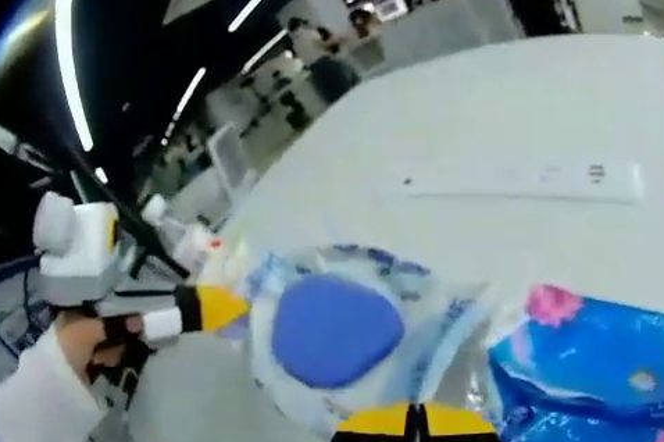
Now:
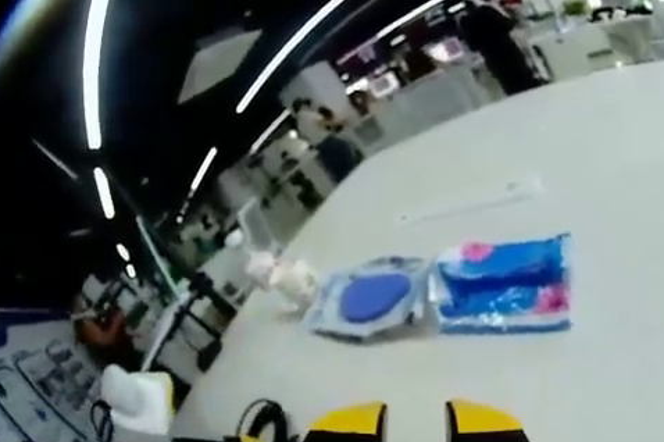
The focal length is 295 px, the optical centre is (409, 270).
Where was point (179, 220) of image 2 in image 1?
[164, 142]
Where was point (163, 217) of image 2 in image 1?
[146, 141]
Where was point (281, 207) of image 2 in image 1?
[269, 127]
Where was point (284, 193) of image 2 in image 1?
[273, 113]
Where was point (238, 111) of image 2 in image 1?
[230, 30]
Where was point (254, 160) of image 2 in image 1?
[246, 80]
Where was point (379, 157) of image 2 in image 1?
[373, 85]
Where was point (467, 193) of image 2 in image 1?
[517, 159]
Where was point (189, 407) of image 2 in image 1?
[141, 398]
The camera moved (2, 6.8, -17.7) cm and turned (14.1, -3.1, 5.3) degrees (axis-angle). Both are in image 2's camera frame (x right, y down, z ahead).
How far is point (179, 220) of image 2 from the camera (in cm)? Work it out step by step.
In image 1: (164, 142)
Lens distortion: too large to triangulate
Depth ≈ 374.5 cm
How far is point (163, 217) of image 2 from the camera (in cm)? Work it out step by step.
In image 1: (146, 141)
Lens distortion: too large to triangulate
Depth ≈ 352.9 cm
